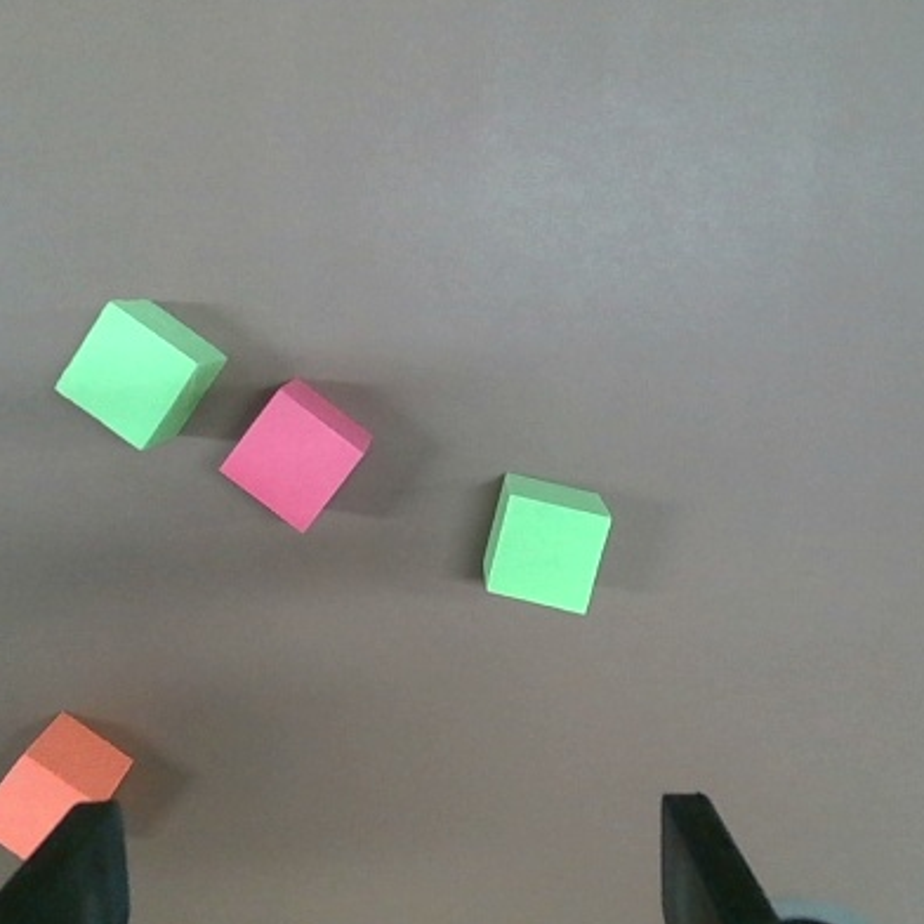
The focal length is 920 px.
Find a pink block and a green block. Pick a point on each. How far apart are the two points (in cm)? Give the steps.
Pink block: pixel (295, 456), depth ~ 50.6 cm
Green block: pixel (144, 368), depth ~ 49.8 cm
Difference in the image plane ~ 9.4 cm
Depth difference = 50.6 - 49.8 = 0.8 cm
Straight-line distance = sqrt(difference in the image plane**2 + depth difference**2) = sqrt(9.4**2 + 0.8**2) = 9.4 cm
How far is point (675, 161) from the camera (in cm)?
53.0
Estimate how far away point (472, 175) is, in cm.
53.3
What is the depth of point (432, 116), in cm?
52.6
